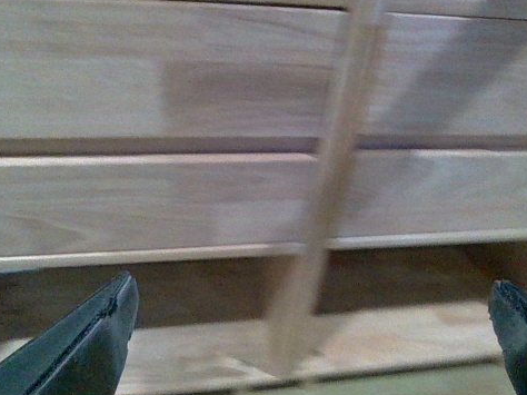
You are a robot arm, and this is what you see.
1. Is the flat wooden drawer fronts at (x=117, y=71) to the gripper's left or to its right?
left
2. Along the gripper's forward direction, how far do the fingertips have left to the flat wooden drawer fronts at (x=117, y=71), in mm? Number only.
310
